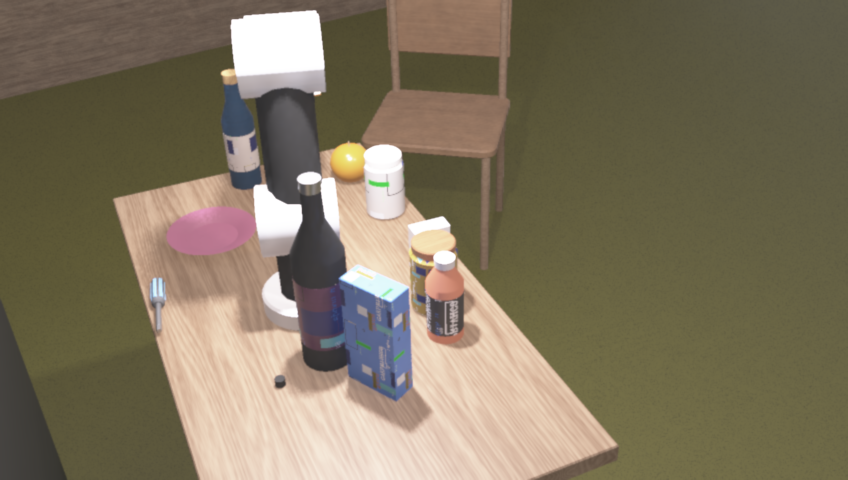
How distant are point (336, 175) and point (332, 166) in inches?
0.76

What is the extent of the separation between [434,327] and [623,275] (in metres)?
1.776

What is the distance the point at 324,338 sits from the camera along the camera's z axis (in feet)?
4.052

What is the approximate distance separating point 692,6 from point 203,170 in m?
3.086

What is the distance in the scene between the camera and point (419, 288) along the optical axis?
1341 millimetres

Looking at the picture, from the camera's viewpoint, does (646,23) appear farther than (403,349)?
Yes

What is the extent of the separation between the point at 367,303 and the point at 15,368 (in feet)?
2.868

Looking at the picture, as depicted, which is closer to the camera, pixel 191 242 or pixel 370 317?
pixel 370 317

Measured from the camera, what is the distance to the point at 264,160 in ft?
4.113

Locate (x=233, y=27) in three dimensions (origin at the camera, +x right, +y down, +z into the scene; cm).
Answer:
(-25.4, -28.3, 116.9)

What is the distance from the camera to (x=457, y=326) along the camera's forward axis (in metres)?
1.303

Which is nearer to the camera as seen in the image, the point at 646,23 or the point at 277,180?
the point at 277,180

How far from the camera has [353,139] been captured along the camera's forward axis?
12.533 feet

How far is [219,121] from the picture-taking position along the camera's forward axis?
399.8cm

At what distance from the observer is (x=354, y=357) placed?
1.227m

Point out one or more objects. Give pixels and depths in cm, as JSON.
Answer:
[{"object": "bottle", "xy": [445, 300], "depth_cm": 126.8}, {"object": "jar", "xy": [384, 182], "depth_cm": 155.4}]

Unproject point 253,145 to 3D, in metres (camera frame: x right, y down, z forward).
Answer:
(-0.325, -0.180, 1.671)

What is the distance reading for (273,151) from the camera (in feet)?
4.043
